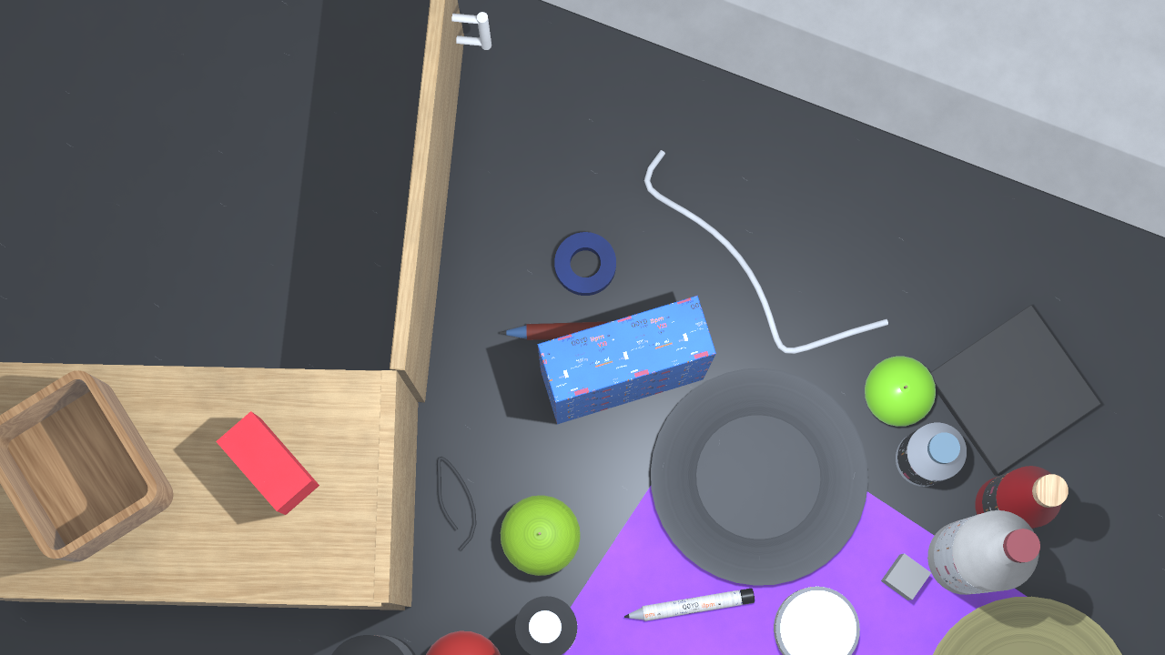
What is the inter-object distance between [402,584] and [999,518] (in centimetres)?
57.5

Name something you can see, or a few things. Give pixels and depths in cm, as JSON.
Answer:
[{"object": "block", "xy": [906, 577], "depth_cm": 223.6}]

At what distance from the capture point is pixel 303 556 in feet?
6.528

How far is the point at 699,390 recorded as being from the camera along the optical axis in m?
2.279

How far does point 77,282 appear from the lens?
230.9cm

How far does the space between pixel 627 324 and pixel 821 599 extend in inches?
14.59

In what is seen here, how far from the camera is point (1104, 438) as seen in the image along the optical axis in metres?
2.291

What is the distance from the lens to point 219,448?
2003 millimetres

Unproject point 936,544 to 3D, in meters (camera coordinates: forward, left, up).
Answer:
(2.230, -0.357, -0.219)

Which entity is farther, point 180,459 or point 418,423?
point 418,423

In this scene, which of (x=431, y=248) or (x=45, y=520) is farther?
(x=431, y=248)

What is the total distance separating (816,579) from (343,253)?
0.598 metres

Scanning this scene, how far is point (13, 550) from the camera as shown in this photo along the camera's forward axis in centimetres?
198.9

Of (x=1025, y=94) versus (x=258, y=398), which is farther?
(x=1025, y=94)

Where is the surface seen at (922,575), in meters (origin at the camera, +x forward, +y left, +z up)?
(2.236, -0.344, -0.251)

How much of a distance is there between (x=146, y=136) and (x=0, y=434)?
0.482m

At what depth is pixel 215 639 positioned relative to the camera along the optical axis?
225.8cm

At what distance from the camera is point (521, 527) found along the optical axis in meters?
2.204
